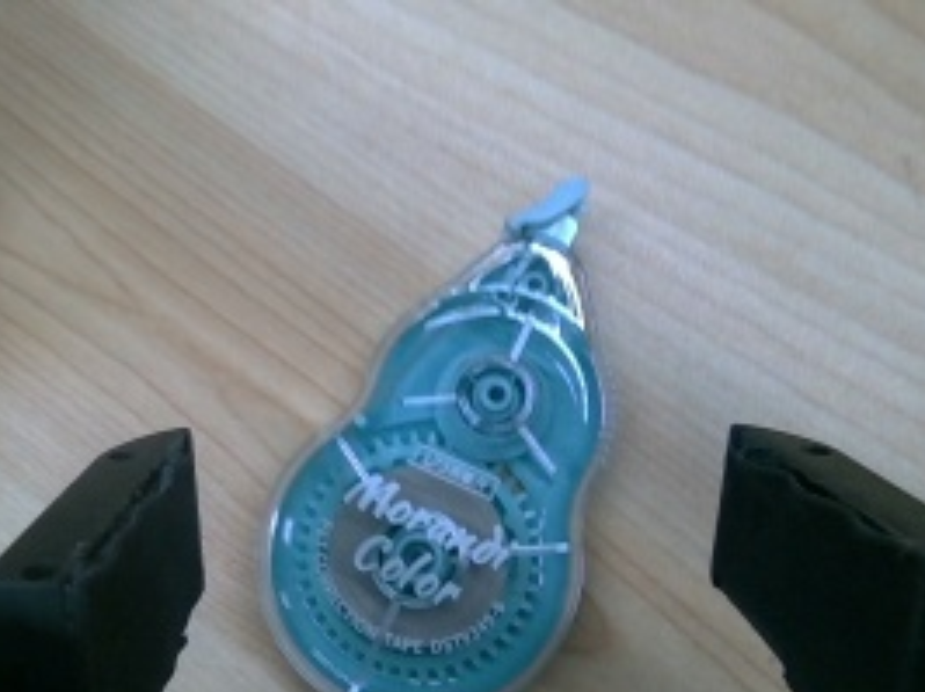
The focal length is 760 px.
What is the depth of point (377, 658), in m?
0.123
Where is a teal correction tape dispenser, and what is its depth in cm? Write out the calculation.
Location: (422, 544)
Endpoints: (331, 431), (592, 468)
Size in pixels = √((592 - 331)² + (468 - 431)²) = 264 px
Real size ≈ 4.3 cm
Distance from the camera = focal length · real size / size in pixels = 760 · 4.3 / 264 = 12.4 cm
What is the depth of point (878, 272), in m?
0.136
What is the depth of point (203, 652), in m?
0.131
